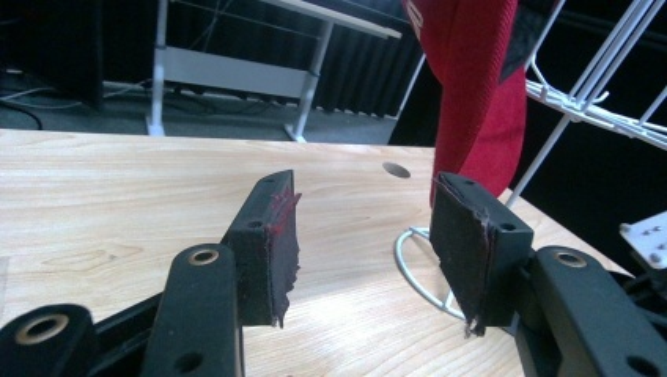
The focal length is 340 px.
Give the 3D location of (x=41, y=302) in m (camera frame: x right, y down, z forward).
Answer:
(-0.185, 0.072, 0.215)

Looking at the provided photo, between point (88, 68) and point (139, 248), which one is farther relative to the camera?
point (88, 68)

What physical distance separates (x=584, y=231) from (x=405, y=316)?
44.63 inches

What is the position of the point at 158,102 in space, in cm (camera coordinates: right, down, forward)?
(-78.0, -38.4, 151.0)

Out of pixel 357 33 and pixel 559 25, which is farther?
pixel 357 33

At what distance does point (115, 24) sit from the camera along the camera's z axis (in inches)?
65.93

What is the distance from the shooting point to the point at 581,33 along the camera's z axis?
1137mm

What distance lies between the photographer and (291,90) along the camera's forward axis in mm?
1838

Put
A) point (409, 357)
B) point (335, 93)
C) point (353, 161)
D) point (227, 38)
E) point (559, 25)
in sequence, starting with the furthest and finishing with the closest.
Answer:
point (335, 93), point (227, 38), point (559, 25), point (353, 161), point (409, 357)

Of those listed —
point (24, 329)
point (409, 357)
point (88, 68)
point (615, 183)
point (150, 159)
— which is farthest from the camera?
point (88, 68)

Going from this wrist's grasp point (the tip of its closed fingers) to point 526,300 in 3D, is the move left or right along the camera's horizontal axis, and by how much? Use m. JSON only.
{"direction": "right", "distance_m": 0.031}

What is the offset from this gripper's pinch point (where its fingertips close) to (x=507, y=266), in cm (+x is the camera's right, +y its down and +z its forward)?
(2.9, 1.5, -3.6)

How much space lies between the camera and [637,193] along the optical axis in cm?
102.2

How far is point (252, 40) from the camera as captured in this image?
1830mm

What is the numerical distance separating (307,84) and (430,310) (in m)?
1.66

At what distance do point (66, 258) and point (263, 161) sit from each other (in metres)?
0.25

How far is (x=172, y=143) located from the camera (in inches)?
16.56

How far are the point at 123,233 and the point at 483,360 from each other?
0.32 meters

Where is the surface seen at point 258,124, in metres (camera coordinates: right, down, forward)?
(-0.440, -0.379, 2.011)

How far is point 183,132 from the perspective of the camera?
1.67m

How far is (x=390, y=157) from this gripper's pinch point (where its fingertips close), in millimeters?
511

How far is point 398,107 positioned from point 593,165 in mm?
1896

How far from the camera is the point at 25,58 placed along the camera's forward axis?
1.41m

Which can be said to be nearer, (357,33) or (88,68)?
(88,68)

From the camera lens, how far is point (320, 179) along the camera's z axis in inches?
18.10

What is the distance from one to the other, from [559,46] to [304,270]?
1.33m

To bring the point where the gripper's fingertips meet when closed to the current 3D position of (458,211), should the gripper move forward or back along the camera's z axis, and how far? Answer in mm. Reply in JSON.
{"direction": "back", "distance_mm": 21}
